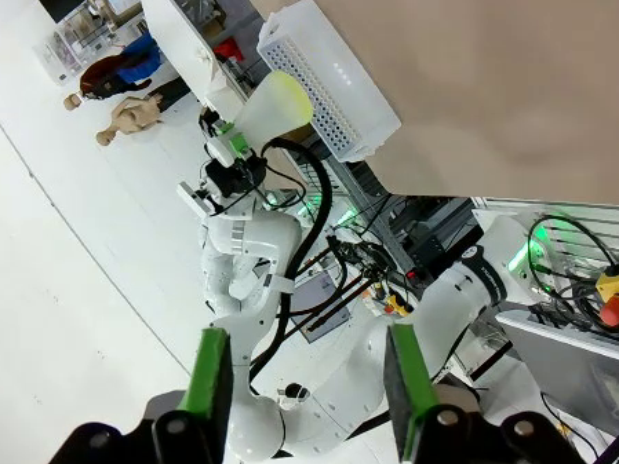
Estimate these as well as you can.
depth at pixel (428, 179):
0.87 m
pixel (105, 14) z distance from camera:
4.03 m
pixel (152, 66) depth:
4.02 m
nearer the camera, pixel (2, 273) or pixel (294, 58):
pixel (294, 58)
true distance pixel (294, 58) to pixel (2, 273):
4.71 m
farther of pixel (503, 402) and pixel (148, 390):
pixel (148, 390)
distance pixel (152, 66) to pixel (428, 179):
3.77 m
